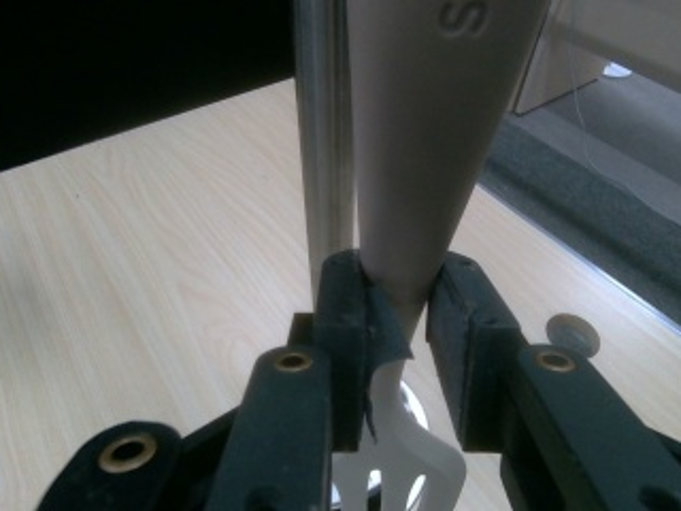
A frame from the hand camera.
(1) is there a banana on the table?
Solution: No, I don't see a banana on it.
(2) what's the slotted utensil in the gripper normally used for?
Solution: turning or serving food
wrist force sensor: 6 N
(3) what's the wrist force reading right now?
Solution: 6 N
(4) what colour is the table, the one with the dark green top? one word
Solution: Beige
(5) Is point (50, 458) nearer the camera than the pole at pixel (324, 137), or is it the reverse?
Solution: The pole at pixel (324, 137)
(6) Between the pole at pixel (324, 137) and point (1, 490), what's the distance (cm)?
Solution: About 37.4 centimeters
